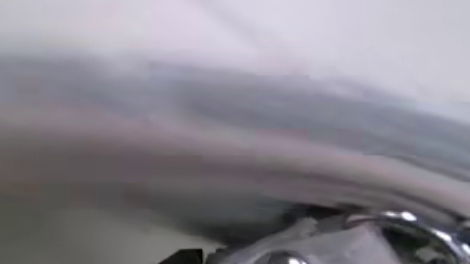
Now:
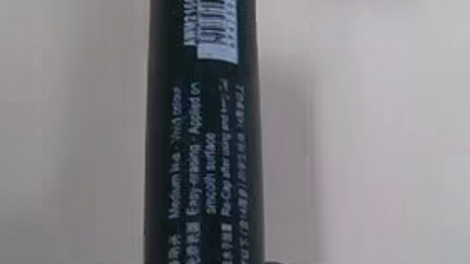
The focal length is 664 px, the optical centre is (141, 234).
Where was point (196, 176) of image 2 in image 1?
moved
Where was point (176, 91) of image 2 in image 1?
moved
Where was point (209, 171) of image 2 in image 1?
moved
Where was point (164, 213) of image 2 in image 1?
moved
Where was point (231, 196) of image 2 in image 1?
moved
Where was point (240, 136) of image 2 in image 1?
moved
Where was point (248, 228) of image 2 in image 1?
moved
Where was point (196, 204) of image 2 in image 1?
moved
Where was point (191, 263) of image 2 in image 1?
moved
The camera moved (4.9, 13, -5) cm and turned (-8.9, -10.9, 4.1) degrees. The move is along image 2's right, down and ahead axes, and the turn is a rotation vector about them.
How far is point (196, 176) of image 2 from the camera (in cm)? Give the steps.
Match in image 1: it moved, so can't triangulate
Depth ≈ 9.0 cm
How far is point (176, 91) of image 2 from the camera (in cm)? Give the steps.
Match in image 1: it moved, so can't triangulate
Depth ≈ 9.6 cm
